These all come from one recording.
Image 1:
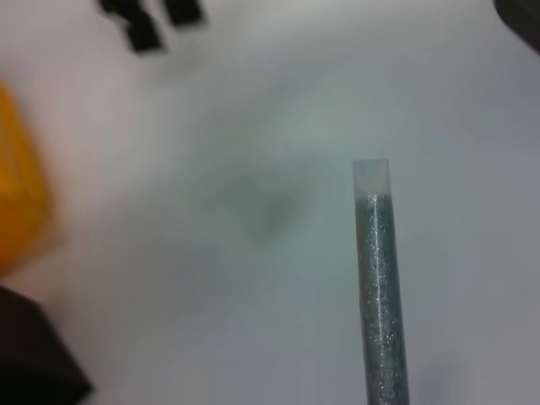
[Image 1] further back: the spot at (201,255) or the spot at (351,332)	the spot at (201,255)
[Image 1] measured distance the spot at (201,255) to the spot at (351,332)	99 mm
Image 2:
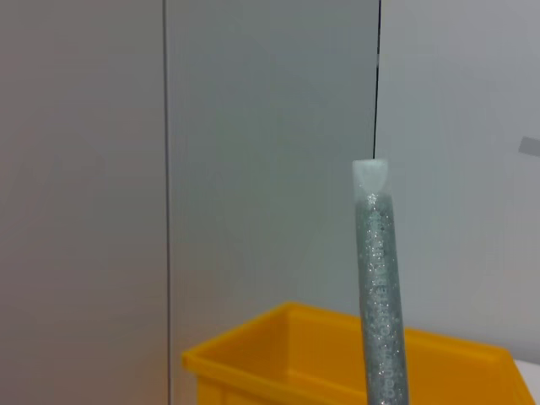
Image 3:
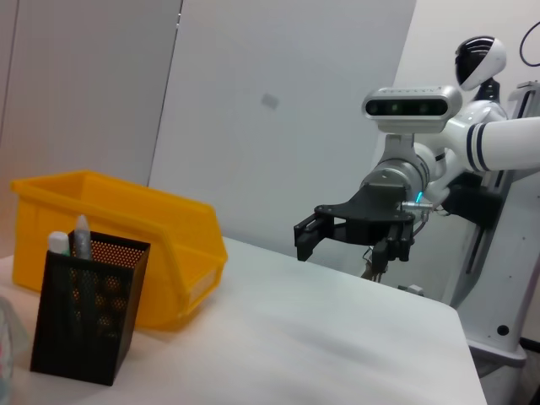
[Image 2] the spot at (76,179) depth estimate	332 mm
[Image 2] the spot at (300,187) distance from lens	570 mm
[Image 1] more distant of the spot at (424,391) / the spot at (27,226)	the spot at (27,226)
